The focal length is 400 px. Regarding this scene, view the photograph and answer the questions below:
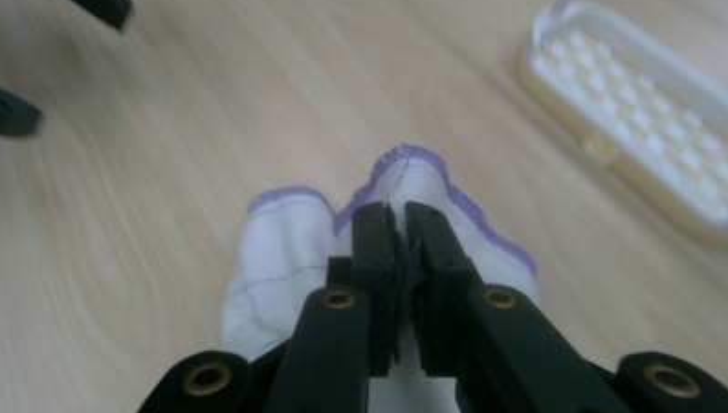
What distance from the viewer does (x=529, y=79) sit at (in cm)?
23.4

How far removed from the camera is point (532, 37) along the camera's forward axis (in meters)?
0.228

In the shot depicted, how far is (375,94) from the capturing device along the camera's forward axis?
0.758 ft

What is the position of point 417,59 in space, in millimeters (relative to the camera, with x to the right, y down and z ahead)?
(33, -91, 247)

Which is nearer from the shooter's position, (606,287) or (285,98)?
(606,287)

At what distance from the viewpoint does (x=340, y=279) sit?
0.272ft

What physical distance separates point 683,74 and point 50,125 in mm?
344

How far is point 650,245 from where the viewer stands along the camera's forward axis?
196mm

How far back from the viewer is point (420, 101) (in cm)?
23.1

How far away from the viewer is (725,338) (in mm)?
177

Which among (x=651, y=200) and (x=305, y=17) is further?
(x=305, y=17)

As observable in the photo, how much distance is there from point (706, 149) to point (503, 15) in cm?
14.5

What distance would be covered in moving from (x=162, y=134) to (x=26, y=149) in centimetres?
6.6

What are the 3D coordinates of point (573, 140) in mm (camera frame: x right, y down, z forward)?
(117, -37, 224)

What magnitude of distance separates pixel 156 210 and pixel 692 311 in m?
0.252

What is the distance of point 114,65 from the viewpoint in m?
0.229

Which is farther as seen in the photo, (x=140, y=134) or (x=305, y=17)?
(x=305, y=17)
